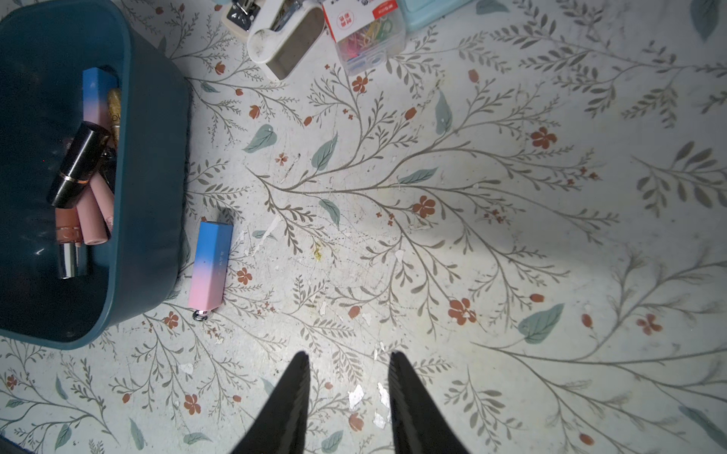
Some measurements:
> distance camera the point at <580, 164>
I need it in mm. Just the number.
172
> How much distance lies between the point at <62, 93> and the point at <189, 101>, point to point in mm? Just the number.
104
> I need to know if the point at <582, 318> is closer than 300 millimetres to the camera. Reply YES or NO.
YES
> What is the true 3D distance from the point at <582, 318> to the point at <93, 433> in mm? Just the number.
448
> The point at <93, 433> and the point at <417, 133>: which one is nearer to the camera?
point at <417, 133>
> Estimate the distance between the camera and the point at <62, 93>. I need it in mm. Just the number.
226
